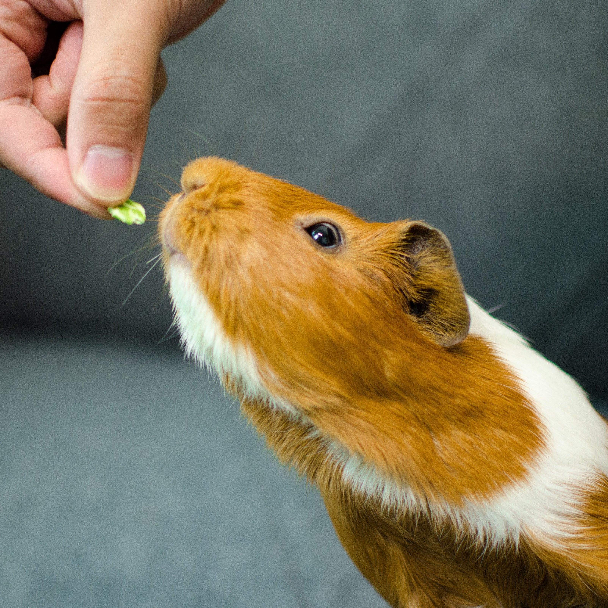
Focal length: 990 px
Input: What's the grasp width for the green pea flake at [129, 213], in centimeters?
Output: 0.7 cm.
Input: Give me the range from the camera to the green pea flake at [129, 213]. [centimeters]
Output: 28.6 cm.
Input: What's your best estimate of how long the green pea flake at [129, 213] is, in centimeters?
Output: 1.1 cm.
